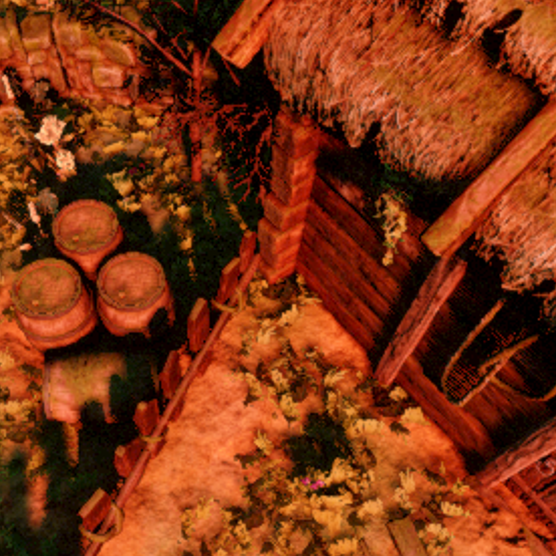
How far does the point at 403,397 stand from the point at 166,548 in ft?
9.37

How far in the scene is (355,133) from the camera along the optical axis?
4.53 metres

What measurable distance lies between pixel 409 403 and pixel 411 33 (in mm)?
4095

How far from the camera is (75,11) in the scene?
7789 mm

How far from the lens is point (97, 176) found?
8.03 metres

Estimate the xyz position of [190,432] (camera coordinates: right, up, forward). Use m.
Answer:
(-0.89, -1.57, 6.54)

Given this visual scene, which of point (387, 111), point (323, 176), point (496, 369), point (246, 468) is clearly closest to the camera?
point (387, 111)

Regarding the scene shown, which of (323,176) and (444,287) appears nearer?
(444,287)

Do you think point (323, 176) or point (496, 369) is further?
point (323, 176)

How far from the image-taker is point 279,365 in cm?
696

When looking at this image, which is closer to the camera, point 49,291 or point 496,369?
point 496,369

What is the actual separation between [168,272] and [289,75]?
327 centimetres

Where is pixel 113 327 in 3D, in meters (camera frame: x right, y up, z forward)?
(-1.60, -0.48, 6.29)

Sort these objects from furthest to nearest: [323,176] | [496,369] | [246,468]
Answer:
[246,468]
[323,176]
[496,369]

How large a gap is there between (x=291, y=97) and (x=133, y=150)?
12.7 ft

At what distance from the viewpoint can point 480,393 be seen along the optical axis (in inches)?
228

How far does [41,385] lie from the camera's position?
21.6 ft

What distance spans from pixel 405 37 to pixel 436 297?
2150mm

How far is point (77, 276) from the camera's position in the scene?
6.15 metres

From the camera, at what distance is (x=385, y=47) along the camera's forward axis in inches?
165

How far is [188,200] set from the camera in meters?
7.86

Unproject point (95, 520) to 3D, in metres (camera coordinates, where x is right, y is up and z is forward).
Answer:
(-1.45, -1.93, 5.10)

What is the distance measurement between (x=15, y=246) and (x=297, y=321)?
3.33 meters
